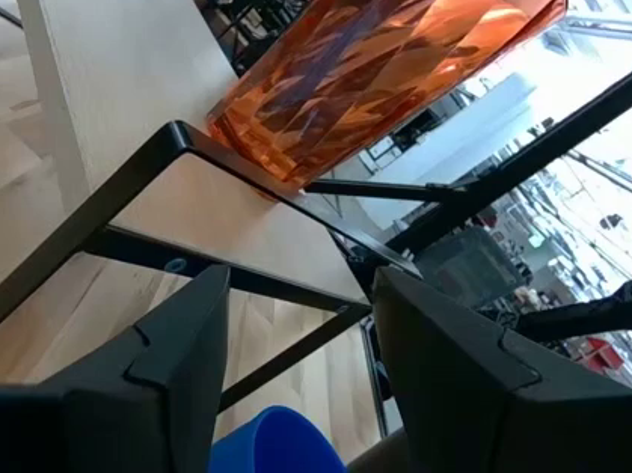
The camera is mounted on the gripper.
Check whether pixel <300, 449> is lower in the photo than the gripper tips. Yes.
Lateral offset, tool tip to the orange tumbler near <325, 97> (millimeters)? For the fingers to line up with the orange tumbler near <325, 97>, the hand should shift 17 millimeters right.
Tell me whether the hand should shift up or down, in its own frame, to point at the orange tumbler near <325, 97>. To aim directly at the orange tumbler near <325, 97>, the end effector must shift, in its own frame, up.
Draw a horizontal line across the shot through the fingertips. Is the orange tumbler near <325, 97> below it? No.
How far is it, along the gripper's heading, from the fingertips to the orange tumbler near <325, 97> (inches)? Ignoring sideways offset, the orange tumbler near <325, 97> is ahead of the fingertips along the gripper's axis by 5.2 inches.
